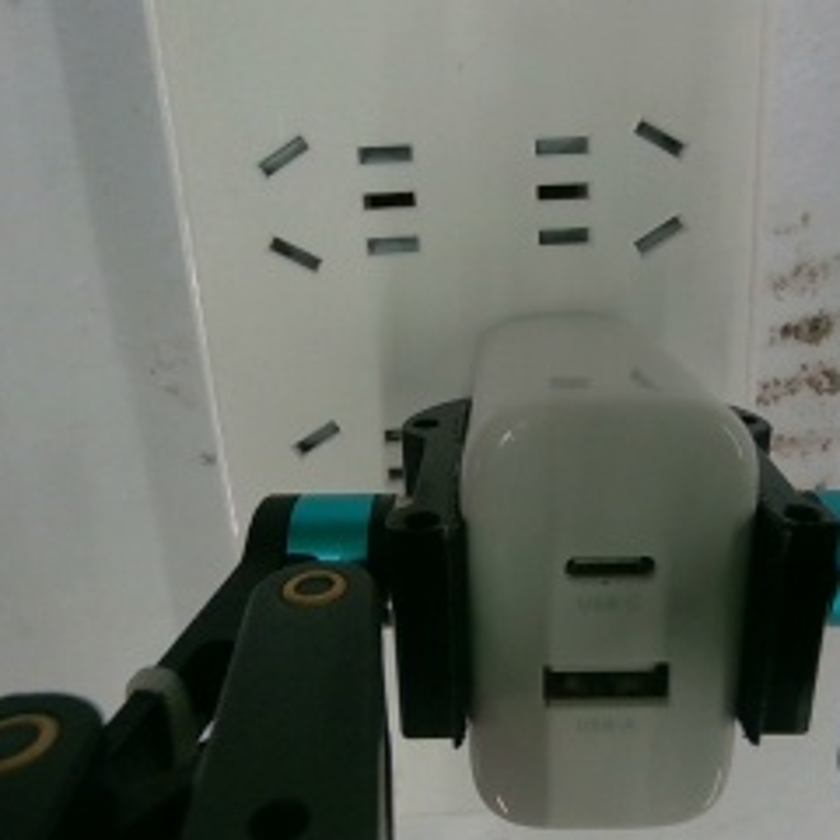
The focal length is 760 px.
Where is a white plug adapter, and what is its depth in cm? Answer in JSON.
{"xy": [610, 460], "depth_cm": 7.3}
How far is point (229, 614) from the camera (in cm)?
7.5
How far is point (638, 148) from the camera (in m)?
0.109
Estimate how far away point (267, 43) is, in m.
0.103
